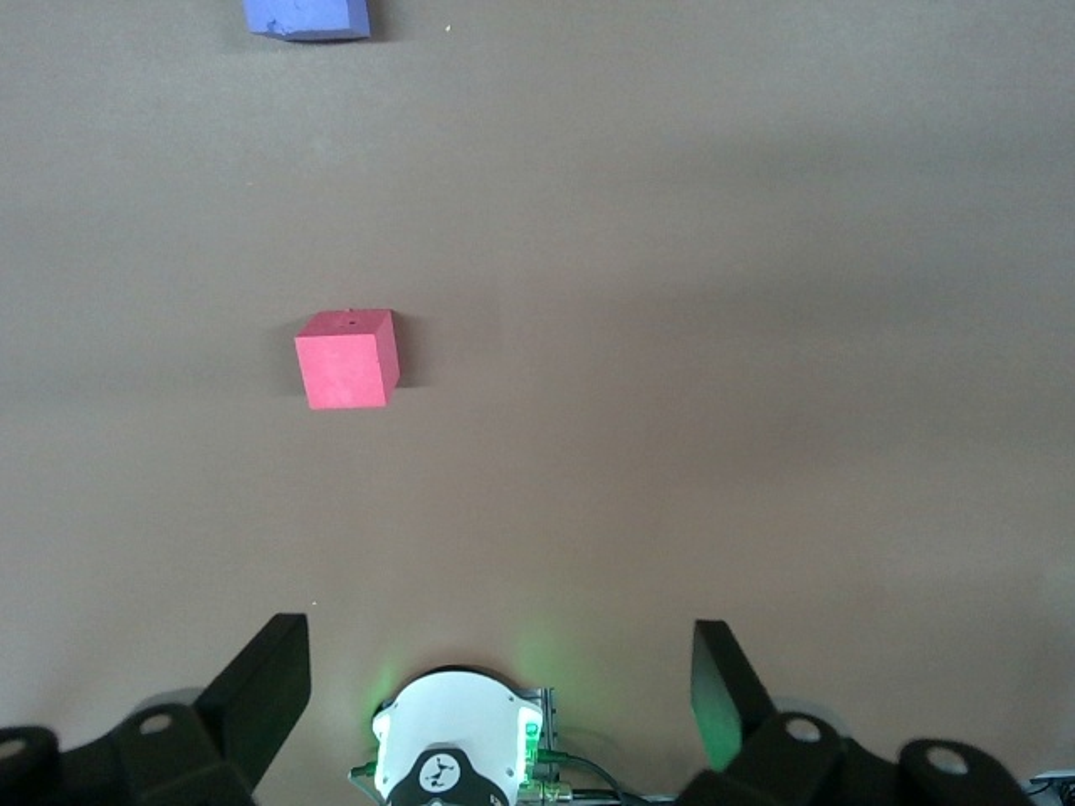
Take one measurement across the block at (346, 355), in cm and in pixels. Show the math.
Actual size ≈ 7.6 cm
Edges: (345, 311), (349, 407)
Apparent size = √((349 - 345)² + (407 - 311)²) = 96 px
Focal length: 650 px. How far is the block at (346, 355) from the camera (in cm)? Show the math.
Depth = focal length · actual size / apparent size = 650 · 7.6 / 96 = 51.5 cm
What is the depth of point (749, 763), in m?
0.096
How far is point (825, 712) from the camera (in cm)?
74.4
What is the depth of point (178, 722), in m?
0.104
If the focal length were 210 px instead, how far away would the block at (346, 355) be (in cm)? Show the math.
Depth = focal length · actual size / apparent size = 210 · 7.6 / 96 = 16.6 cm
